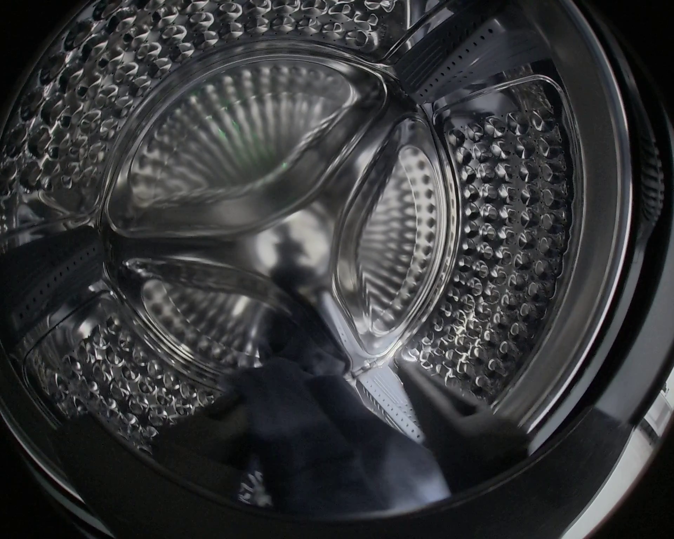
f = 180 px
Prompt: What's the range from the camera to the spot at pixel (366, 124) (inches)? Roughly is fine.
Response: 7 inches

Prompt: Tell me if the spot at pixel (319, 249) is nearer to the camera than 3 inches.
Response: no

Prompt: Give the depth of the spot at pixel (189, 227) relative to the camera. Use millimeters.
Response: 153 millimeters

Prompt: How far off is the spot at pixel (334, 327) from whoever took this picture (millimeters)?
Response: 229 millimeters

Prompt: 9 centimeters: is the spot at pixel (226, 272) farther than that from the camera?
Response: yes

